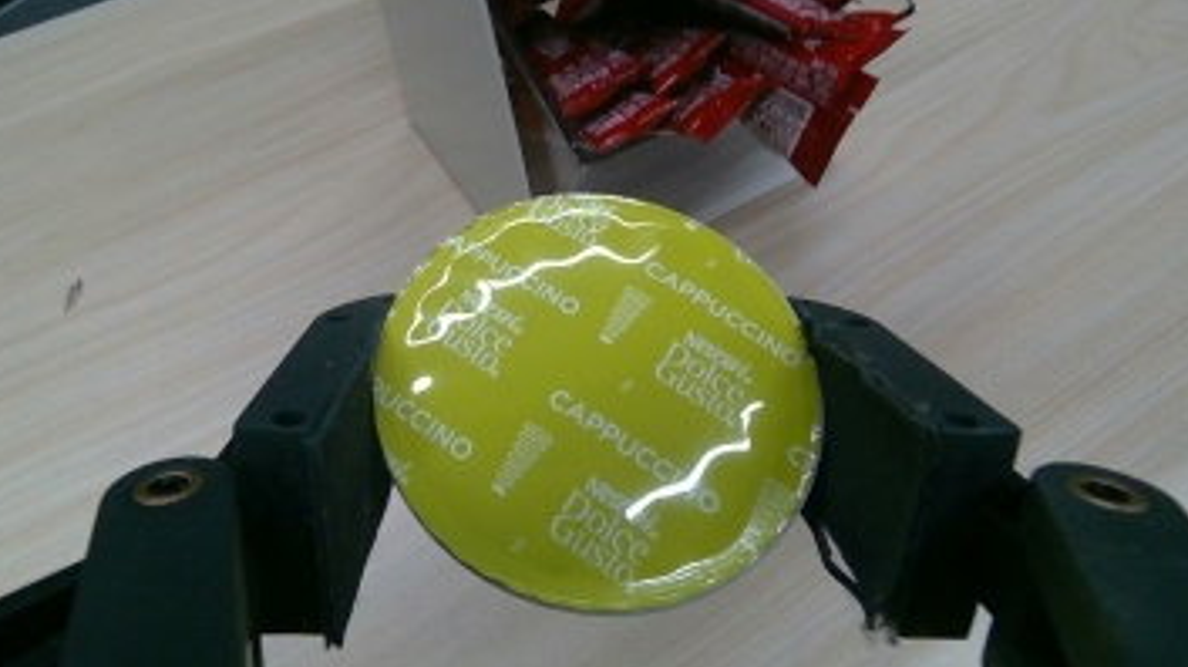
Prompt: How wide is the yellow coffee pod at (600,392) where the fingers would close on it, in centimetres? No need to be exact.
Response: about 5 centimetres

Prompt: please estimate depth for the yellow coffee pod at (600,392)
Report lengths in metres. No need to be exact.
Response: about 0.08 metres

